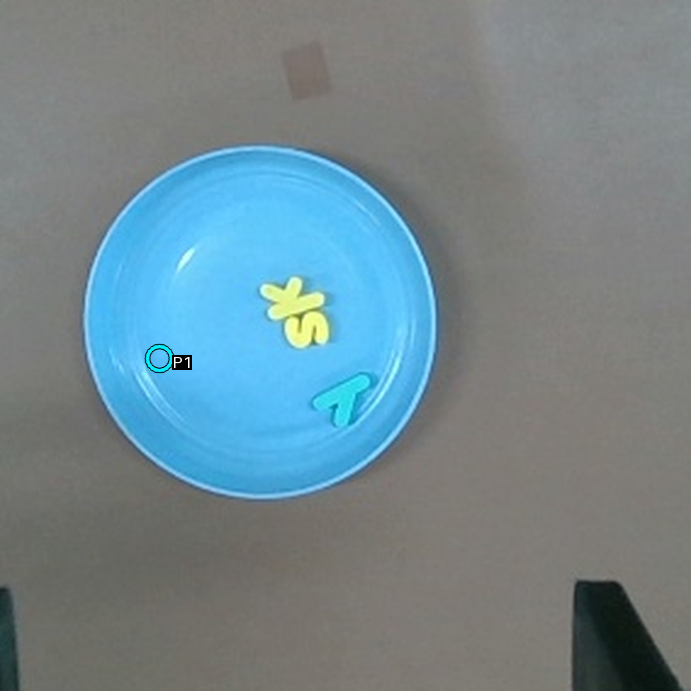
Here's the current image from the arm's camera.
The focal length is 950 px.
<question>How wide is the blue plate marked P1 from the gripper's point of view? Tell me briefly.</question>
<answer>About 19.9 cm, judging by the image.</answer>
